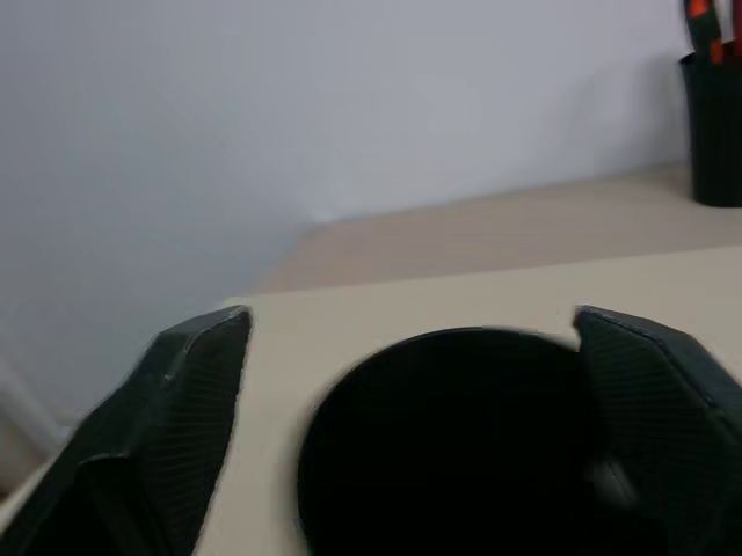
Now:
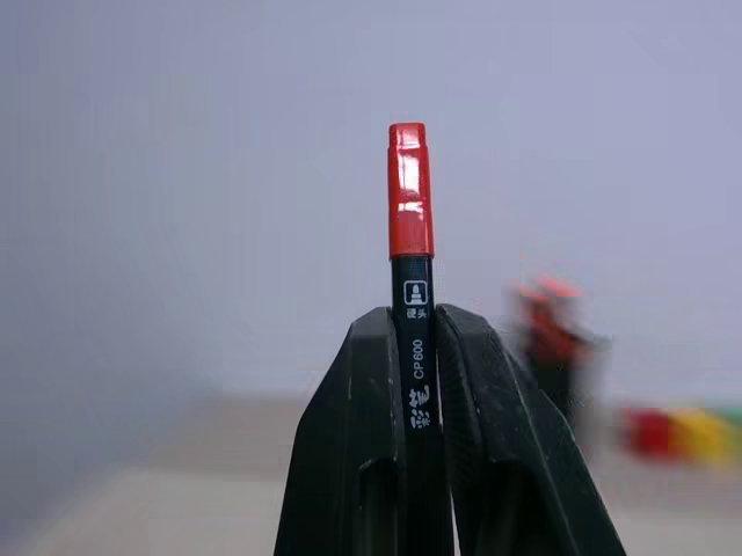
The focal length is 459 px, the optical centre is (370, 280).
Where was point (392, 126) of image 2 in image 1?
moved
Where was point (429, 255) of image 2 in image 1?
moved
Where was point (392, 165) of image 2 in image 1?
moved
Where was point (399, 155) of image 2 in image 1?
moved
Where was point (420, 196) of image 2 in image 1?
moved
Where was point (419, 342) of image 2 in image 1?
moved
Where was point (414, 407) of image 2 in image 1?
moved
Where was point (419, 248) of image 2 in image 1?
moved
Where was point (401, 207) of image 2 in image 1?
moved
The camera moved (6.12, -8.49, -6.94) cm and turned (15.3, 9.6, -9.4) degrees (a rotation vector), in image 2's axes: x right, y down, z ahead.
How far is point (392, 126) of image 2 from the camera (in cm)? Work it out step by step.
Same point in image 1: it moved, so can't triangulate
Estimated depth ≈ 11.3 cm
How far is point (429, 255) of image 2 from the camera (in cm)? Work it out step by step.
Same point in image 1: it moved, so can't triangulate
Estimated depth ≈ 10.2 cm
